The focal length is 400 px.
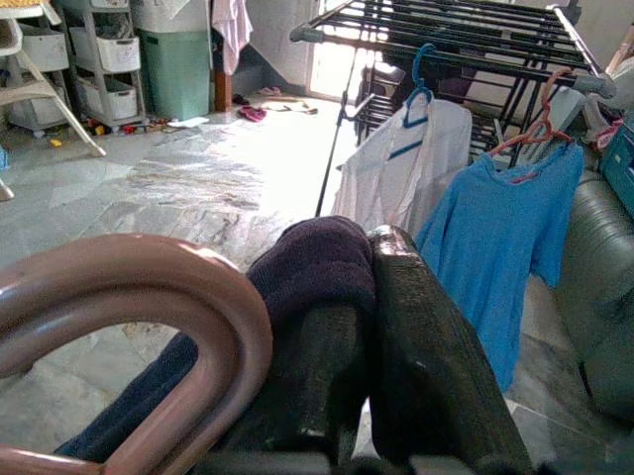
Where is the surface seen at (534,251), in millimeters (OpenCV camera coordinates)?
(456, 38, 835)

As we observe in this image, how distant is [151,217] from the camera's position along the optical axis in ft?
5.303

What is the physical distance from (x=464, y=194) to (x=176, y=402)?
0.644m

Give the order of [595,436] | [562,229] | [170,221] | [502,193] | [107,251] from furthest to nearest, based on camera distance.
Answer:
1. [170,221]
2. [595,436]
3. [562,229]
4. [502,193]
5. [107,251]

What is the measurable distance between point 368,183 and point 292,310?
695 mm

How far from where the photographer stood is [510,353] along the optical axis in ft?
2.868

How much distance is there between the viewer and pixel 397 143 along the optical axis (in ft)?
2.439

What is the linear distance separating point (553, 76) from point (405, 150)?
0.264m

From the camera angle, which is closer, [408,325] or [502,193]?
[408,325]

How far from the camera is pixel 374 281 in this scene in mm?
73

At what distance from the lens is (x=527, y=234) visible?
0.768 m

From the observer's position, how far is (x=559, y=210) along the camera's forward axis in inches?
32.26

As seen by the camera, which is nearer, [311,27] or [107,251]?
[107,251]

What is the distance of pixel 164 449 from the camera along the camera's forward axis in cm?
6.1

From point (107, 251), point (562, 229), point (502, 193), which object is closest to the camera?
point (107, 251)

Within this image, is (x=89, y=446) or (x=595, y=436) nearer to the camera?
(x=89, y=446)

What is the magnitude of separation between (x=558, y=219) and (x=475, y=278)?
9.76 inches

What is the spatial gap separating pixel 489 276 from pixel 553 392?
65.4 cm

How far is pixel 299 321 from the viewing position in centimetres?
6.3

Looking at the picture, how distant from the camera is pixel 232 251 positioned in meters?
1.505

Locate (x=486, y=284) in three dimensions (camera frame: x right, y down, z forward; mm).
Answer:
(328, 98, 770)

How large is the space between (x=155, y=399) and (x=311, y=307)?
0.033 m

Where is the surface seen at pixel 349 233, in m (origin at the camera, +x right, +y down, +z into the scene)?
(0.006, 0.000, 0.076)
